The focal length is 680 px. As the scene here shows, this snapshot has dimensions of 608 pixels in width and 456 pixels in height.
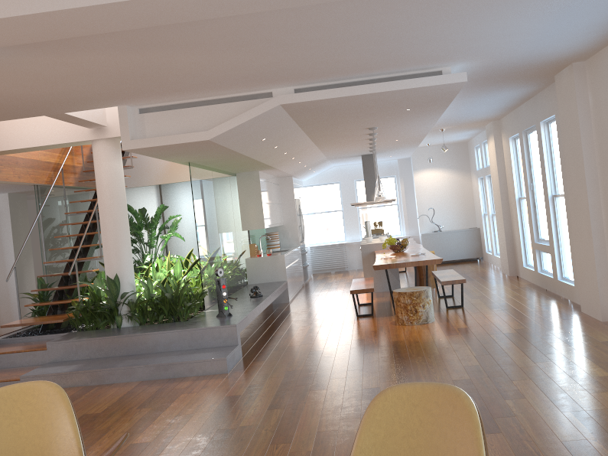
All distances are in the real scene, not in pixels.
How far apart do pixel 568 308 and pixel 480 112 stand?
362cm

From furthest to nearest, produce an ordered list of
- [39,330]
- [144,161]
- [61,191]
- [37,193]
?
1. [144,161]
2. [61,191]
3. [37,193]
4. [39,330]

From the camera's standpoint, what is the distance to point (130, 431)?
500 cm

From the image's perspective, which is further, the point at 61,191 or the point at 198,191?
the point at 61,191

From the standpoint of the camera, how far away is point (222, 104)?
6.74 m

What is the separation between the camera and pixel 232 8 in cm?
377

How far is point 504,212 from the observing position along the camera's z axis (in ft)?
38.4

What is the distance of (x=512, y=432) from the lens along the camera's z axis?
410 centimetres

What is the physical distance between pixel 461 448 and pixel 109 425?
3531mm

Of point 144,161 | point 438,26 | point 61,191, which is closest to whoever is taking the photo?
point 438,26

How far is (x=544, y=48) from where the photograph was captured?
241 inches

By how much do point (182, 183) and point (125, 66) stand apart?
23.7 ft

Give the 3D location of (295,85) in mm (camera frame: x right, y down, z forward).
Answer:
(-82, -1397, 6599)

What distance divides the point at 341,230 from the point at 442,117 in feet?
21.3

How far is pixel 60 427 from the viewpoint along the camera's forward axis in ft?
11.1

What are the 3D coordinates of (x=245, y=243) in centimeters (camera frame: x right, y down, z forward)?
(-101, 27, 1179)

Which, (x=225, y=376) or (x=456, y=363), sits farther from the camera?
(x=225, y=376)

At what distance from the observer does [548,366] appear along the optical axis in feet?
18.1

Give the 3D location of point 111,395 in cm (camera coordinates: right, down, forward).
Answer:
(-174, 151, 619)

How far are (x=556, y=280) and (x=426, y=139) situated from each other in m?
5.39

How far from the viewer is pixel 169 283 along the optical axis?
347 inches

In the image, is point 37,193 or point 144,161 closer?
point 37,193

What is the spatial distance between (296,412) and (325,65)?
2.90 metres
